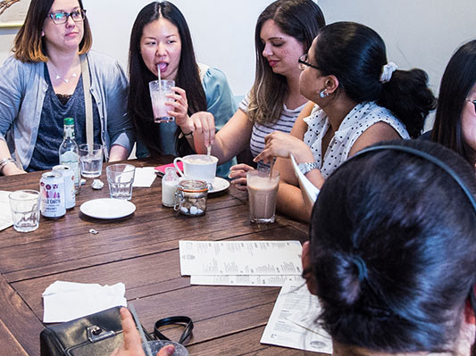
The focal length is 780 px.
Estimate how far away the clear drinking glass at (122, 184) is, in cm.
231.2
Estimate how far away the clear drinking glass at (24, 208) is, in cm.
206.8
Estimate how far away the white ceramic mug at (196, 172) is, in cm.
236.7
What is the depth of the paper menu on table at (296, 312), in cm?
151.5
